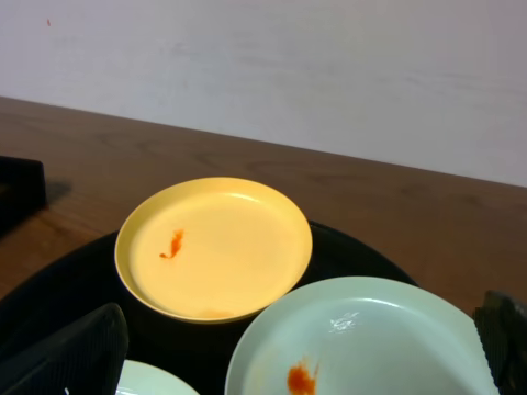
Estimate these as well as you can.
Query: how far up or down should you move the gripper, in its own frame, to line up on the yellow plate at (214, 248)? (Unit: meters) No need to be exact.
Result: 0.12 down
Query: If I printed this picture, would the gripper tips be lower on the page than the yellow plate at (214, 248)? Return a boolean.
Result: True
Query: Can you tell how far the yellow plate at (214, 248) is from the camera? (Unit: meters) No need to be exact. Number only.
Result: 0.35
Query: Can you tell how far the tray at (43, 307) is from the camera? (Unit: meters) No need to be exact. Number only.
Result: 0.29
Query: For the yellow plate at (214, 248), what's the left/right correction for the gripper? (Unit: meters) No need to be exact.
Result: 0.08 to the left
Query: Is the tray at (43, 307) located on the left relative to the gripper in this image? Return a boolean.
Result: True
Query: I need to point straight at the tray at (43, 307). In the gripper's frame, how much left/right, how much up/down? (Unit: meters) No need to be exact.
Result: 0.21 to the left, 0.13 down
